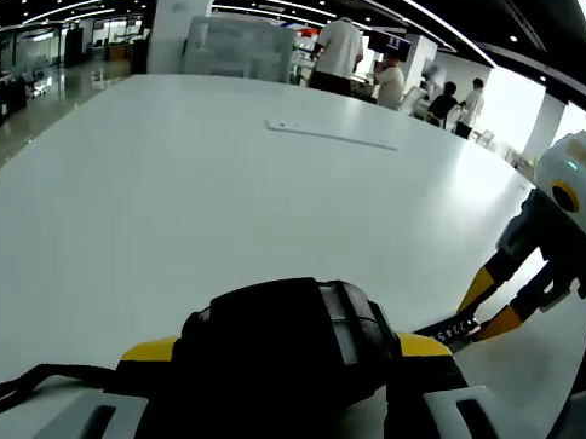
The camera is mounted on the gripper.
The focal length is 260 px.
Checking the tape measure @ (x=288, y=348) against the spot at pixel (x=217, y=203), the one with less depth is the tape measure @ (x=288, y=348).
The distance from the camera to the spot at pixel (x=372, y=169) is 15.5 in.
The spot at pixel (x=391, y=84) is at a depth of 110.8 in.
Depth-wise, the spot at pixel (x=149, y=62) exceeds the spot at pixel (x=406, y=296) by 128.9 in.
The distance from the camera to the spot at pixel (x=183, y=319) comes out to 5.5 in.
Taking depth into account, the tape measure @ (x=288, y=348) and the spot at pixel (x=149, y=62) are 202.9 in apart.
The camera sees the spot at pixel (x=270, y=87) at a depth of 31.2 in.
